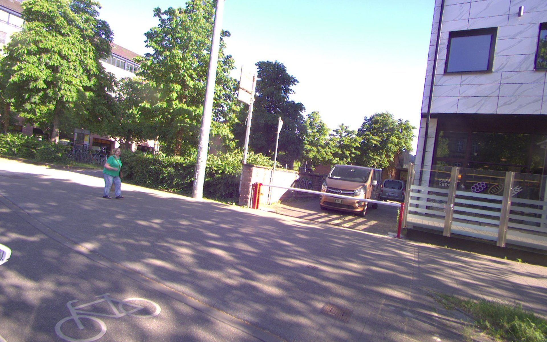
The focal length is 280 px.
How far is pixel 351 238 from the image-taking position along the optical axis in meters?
7.32

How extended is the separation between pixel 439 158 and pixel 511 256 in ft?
18.8

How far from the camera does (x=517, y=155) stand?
38.0 ft

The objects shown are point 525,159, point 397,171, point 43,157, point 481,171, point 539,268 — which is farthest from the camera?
point 397,171

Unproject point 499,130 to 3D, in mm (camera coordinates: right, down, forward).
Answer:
(8830, -1835, 11034)

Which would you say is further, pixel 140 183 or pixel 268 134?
pixel 268 134

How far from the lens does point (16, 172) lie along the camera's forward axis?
13.4 m

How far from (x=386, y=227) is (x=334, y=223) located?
1852mm

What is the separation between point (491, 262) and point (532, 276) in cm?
83

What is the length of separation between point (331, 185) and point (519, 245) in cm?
583

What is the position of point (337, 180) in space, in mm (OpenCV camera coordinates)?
(2566, 70, 11473)

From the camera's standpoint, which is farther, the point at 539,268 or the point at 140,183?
the point at 140,183

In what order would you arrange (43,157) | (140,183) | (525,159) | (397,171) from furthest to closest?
(397,171)
(43,157)
(140,183)
(525,159)

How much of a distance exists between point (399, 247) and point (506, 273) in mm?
2045

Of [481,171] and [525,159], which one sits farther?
[481,171]

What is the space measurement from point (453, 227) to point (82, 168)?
20.4 m

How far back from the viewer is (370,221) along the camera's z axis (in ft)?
34.6

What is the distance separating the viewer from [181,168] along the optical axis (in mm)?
12854

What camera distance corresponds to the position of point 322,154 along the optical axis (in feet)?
106

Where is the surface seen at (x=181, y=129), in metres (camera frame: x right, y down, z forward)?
(-4.81, -2.43, 14.46)

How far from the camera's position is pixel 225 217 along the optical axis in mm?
8255

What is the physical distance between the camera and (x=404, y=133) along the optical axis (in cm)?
3360

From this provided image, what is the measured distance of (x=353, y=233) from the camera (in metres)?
8.15
